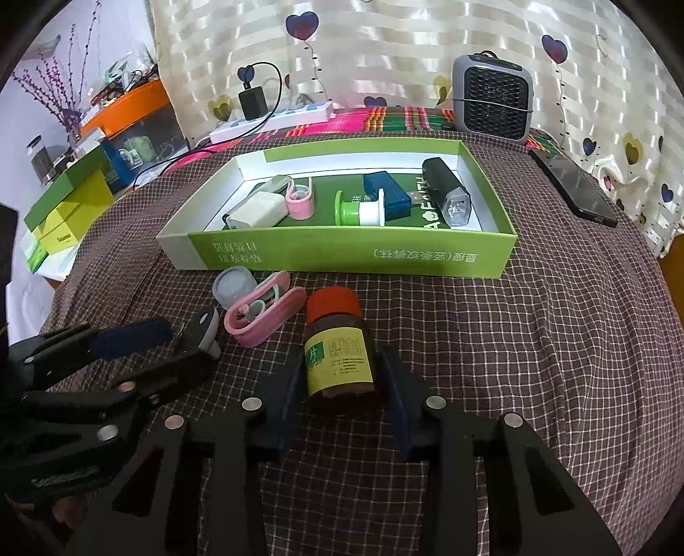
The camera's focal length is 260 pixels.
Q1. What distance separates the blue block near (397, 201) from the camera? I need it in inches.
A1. About 7.0 in.

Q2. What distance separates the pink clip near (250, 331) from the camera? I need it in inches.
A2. About 5.1 in.

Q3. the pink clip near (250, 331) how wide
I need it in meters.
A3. About 0.025 m.

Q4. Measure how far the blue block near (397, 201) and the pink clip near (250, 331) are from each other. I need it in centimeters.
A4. About 13.0 cm.

